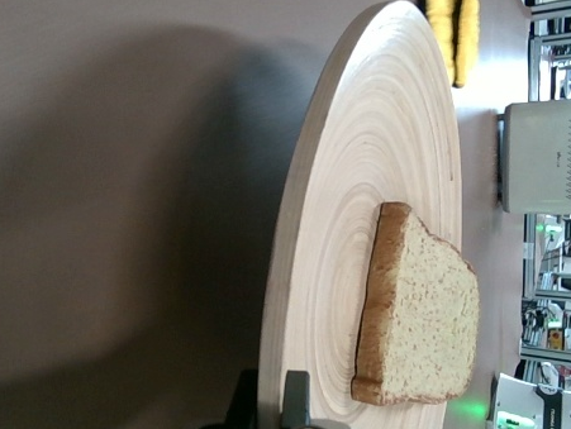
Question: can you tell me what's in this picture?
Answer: a sideways view of a slice of bread on a round wooden plate, with the dark tips of a gripper at the plate's edge, something yellow and black nearby, and a pale box-shaped device and metal racks behind.

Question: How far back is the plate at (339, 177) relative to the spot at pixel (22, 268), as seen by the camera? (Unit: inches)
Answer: 3.4 inches, approximately.

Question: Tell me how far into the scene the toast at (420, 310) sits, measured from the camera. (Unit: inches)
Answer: The camera is 11.3 inches from the toast at (420, 310).

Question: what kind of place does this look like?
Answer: it looks like a smooth tabletop in a lab or workshop, with metal racks and equipment in the background.

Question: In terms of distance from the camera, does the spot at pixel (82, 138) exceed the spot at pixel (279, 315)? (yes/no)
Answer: Yes

